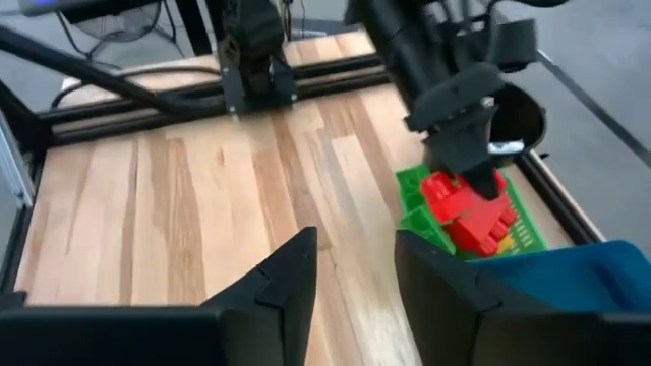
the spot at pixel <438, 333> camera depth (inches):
2.9
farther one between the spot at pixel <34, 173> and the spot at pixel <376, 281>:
spot at pixel <34, 173>
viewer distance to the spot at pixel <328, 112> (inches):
23.2
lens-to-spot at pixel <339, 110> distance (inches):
23.3
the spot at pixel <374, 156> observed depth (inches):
21.0
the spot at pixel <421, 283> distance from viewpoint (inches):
3.3
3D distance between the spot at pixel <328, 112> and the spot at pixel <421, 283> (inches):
20.8
